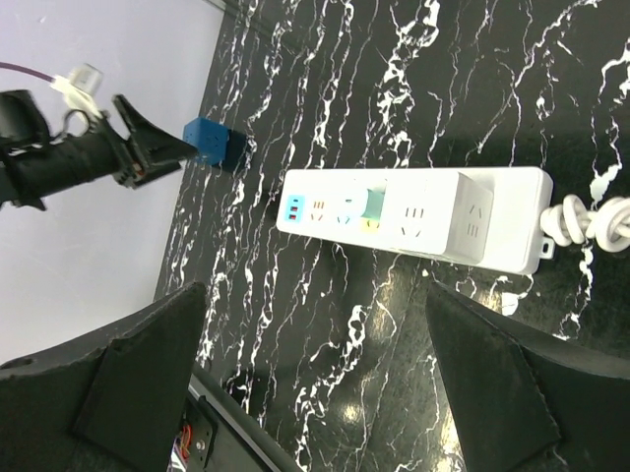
Calculate the distance from pixel (574, 208) to pixel (441, 102). Report lengths in mm. Answer: 173 millimeters
Depth estimate for pixel (596, 455), please. Report lengths in mm. Answer: 62 millimeters
Say the depth of pixel (441, 102). Report lengths in mm. Answer: 379 millimeters
how much further is pixel (31, 349) than pixel (42, 455) from the cam
Report lengths in mm. Answer: 680 millimeters
